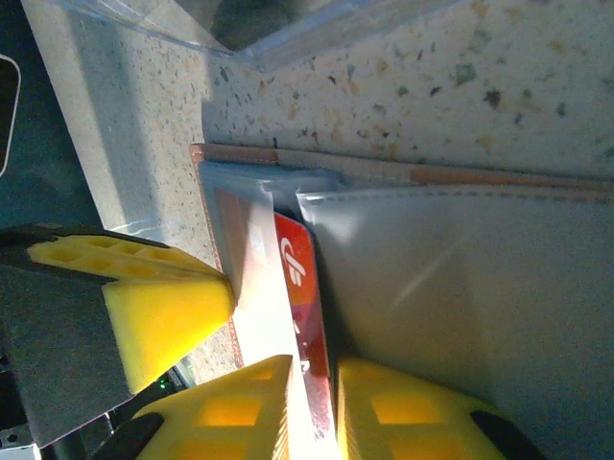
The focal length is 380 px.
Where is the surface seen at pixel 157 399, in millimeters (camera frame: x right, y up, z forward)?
(-175, -192, 432)

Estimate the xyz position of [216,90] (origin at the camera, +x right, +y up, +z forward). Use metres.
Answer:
(-0.029, 0.045, 0.117)

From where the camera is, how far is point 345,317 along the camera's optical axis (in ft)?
0.294

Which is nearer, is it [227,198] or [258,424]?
[258,424]

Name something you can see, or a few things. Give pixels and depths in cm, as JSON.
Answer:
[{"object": "red card", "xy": [295, 264], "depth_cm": 8.9}]

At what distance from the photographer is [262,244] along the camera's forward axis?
104 millimetres

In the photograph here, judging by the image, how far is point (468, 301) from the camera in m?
0.065

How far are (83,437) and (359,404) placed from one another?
0.421 m

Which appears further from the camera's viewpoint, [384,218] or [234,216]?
[234,216]

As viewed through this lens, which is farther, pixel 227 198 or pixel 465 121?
pixel 227 198

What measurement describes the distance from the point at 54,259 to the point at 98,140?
0.269m

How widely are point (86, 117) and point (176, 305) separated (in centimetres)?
32.3

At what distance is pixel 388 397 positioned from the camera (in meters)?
0.070

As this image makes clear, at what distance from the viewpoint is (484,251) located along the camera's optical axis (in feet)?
0.197

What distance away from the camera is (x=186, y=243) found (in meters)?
0.208

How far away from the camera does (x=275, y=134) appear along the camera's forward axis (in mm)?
98

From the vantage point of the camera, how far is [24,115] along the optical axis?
1.776 ft

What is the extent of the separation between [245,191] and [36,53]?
1.950ft
